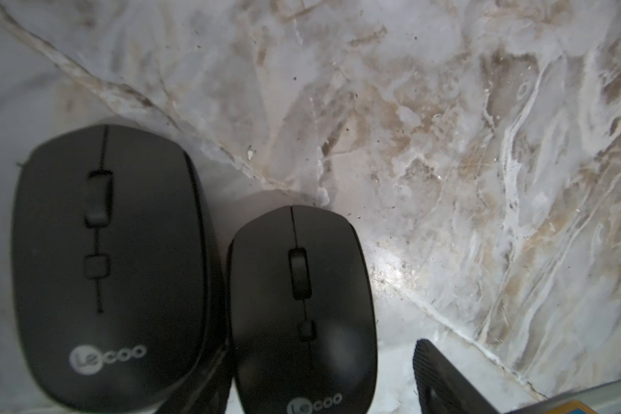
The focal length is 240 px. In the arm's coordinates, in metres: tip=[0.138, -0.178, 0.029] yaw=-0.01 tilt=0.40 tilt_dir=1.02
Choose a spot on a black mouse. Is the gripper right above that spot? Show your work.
Black mouse: pixel (300, 295)
Spot straight below the gripper: (318, 355)
Offset right in the image: about -0.007 m
Offset up in the image: about 0.025 m
Image right, in the arm's axes = (cos(yaw), sin(yaw)) = (cos(-0.01), sin(-0.01)) = (1.000, -0.010)
Image up, in the arm's axes = (-sin(yaw), cos(yaw)) = (0.010, 1.000)
Move = offset right * image right + offset up * image up = -0.007 * (1.000, -0.010) + 0.025 * (0.010, 1.000) = (-0.007, 0.025) m
Target = tip + move = (0.138, -0.178) + (-0.007, 0.025) = (0.131, -0.153) m
Distance to move = sqrt((-0.007)^2 + 0.025^2) = 0.026 m
Lined up (within 0.02 m)? 0.026 >= 0.02, so no
